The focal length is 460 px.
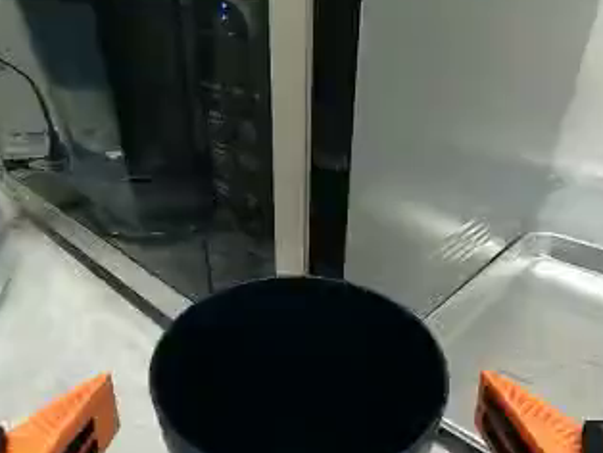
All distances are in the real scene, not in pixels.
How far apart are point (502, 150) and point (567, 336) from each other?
0.17 metres

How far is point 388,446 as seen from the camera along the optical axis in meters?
0.16

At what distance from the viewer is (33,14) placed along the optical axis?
12.96 inches

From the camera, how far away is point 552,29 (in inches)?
13.80

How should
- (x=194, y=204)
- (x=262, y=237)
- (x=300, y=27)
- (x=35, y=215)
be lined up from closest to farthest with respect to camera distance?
1. (x=300, y=27)
2. (x=262, y=237)
3. (x=194, y=204)
4. (x=35, y=215)

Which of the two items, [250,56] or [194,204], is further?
[194,204]

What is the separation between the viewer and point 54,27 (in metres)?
0.32

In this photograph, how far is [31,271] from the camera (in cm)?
46.9

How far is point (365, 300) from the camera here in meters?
0.16

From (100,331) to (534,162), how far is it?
422 millimetres

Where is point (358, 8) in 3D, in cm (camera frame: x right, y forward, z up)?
(2.2, 18.8, 8.4)

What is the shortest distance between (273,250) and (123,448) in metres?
0.17

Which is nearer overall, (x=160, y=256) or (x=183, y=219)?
(x=183, y=219)

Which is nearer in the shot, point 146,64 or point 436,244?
point 146,64

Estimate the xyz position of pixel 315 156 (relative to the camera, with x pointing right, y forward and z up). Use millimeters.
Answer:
(6, 201, 29)

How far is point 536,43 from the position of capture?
33.8 cm

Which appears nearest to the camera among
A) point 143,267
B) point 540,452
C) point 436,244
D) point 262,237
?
point 540,452

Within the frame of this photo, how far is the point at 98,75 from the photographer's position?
29.8 cm

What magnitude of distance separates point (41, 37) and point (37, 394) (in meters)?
0.26

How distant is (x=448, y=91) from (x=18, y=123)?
1.289 feet

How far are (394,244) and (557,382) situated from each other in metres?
0.18

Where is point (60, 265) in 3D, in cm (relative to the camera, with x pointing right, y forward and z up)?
(-25.8, 48.0, -4.3)

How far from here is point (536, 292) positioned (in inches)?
17.31
